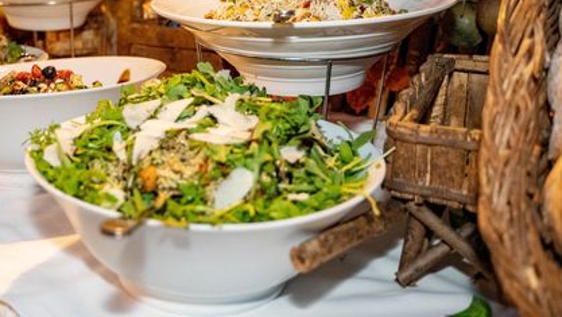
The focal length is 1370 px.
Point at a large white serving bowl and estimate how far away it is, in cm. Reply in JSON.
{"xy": [204, 251], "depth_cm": 154.6}
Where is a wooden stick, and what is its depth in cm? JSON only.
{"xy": [344, 238], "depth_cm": 155.3}
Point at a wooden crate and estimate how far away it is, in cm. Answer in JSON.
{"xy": [438, 134], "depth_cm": 163.3}
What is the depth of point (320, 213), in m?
1.543
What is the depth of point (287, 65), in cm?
190.0
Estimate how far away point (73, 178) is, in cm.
162.7
